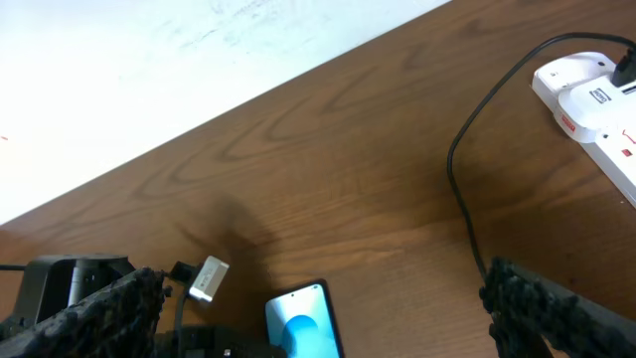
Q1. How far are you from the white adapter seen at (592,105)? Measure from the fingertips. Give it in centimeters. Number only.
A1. 31.7

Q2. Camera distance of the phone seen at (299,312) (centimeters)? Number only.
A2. 35.9

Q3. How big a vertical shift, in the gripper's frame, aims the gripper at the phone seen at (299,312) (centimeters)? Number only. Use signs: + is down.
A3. 21.5

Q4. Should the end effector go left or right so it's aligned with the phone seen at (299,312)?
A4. left

